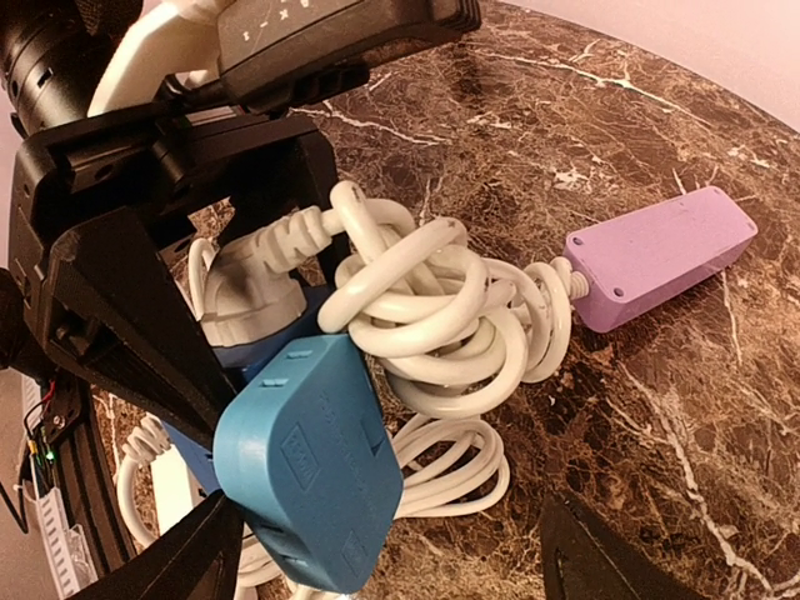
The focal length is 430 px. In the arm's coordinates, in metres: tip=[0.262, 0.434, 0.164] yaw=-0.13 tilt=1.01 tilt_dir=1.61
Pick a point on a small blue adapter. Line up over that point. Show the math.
Small blue adapter: at (304, 455)
Going straight down, the gripper lands at: (461, 525)
Offset right in the image ≈ -0.015 m
Offset up in the image ≈ 0.013 m
Image right, in the arm's axes = (cos(yaw), sin(yaw)) = (cos(-0.13), sin(-0.13)) = (0.992, -0.130)
Image up, in the arm's axes = (-sin(yaw), cos(yaw)) = (0.130, 0.992)
Move = offset right · image right + offset up · image up = -0.015 · (0.992, -0.130) + 0.013 · (0.130, 0.992) = (-0.013, 0.015) m
Goal = tip + move = (0.262, 0.434) + (-0.013, 0.015) = (0.249, 0.449) m
Distance to move = √((-0.013)² + 0.015²) = 0.01985 m
Lined up to begin with (within 0.02 m)? 0.01985 < 0.02, so yes
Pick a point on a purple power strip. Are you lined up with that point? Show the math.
Purple power strip: at (643, 256)
Going straight down, the gripper lands at: (461, 525)
Offset right in the image ≈ 0.116 m
Offset up in the image ≈ 0.120 m
Image right, in the arm's axes = (cos(yaw), sin(yaw)) = (cos(-0.13), sin(-0.13)) = (0.992, -0.130)
Image up, in the arm's axes = (-sin(yaw), cos(yaw)) = (0.130, 0.992)
Move = offset right · image right + offset up · image up = 0.116 · (0.992, -0.130) + 0.120 · (0.130, 0.992) = (0.131, 0.104) m
Goal = tip + move = (0.262, 0.434) + (0.131, 0.104) = (0.393, 0.538) m
Distance to move = √(0.131² + 0.104²) = 0.167 m
Lined up (within 0.02 m)? 0.167 ≥ 0.02, so no
